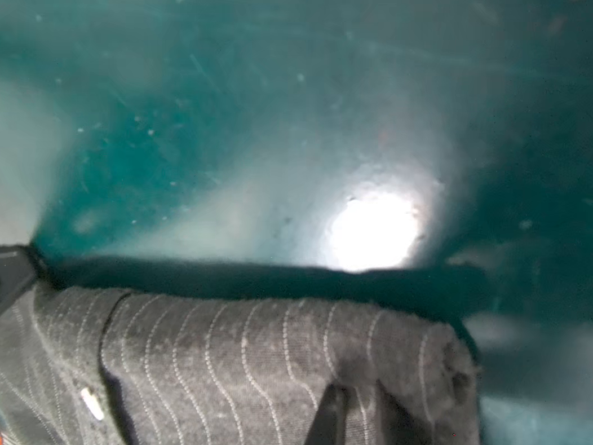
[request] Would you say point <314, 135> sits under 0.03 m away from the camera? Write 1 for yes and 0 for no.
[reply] 0
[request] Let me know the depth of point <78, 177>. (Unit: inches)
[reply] Estimated at 5.2 in.
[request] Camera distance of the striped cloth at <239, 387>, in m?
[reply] The depth is 0.119 m.
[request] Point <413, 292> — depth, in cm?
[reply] 8.1 cm, roughly.
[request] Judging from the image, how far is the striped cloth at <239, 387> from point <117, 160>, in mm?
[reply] I get 71 mm.
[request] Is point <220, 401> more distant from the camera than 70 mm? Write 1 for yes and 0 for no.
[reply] 1
